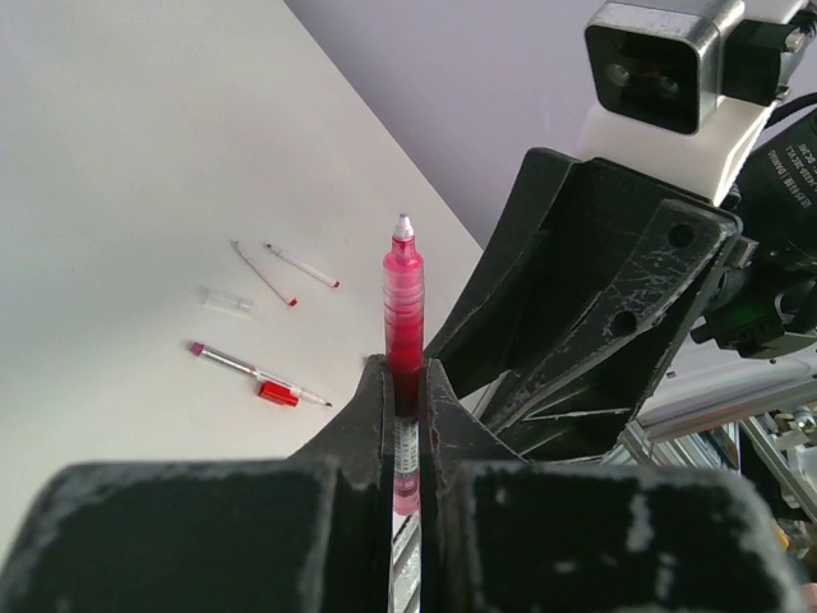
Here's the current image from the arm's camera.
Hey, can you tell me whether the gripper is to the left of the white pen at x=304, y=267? No.
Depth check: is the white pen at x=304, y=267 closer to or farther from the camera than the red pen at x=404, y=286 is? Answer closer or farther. farther
